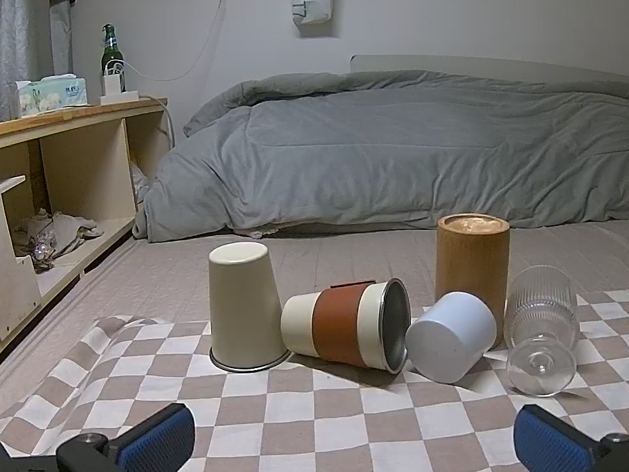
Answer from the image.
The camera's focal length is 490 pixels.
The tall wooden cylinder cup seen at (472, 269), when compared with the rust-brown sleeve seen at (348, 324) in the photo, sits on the right.
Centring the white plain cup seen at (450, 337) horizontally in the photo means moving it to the left.
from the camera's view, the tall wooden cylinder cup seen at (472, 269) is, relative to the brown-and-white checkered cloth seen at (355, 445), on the right.
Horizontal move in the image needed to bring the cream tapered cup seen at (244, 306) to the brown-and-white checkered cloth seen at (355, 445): right.
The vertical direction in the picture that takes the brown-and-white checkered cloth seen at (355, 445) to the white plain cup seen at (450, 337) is up.
